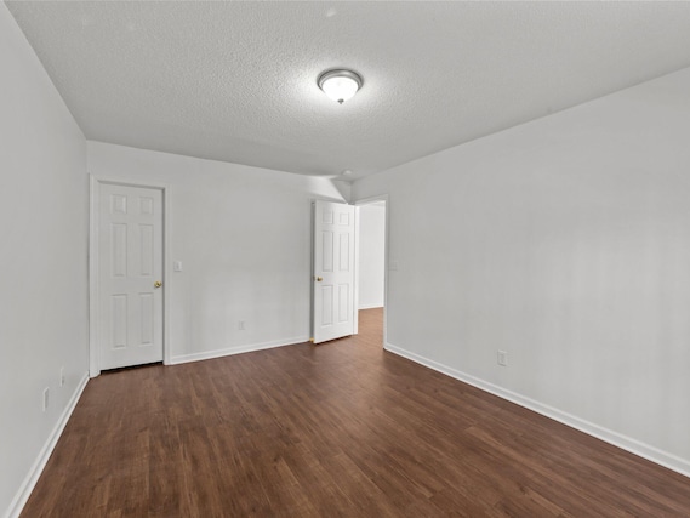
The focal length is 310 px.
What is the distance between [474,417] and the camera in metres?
2.54

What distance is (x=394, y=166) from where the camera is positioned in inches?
163

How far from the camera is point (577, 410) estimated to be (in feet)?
7.99

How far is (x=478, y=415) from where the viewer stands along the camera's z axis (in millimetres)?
2584

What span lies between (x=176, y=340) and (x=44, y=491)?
1994 mm

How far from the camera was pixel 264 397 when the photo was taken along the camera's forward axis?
2.83 meters

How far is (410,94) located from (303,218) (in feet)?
8.46

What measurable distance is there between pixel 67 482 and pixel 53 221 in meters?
1.64

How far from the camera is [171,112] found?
2.52 meters

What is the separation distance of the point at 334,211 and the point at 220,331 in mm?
2276

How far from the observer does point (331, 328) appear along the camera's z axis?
183 inches

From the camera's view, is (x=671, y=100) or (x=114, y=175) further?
(x=114, y=175)

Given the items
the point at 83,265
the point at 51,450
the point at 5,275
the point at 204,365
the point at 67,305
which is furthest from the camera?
the point at 204,365

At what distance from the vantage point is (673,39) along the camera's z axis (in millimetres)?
1714

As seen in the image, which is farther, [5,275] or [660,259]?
[660,259]

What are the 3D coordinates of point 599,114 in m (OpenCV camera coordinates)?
(1.86, -1.06, 2.33)

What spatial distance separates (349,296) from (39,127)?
12.7 feet

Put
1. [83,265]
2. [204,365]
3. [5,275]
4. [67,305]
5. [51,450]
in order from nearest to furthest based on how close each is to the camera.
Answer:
[5,275] → [51,450] → [67,305] → [83,265] → [204,365]

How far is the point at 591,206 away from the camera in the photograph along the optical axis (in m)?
2.37

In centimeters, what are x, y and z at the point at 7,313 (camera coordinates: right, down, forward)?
(-162, 26, 146)

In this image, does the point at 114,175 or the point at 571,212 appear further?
the point at 114,175

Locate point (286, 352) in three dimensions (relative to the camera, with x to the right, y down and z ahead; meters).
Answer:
(-0.77, 1.22, 4.07)

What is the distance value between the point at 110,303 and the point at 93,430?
4.85 feet
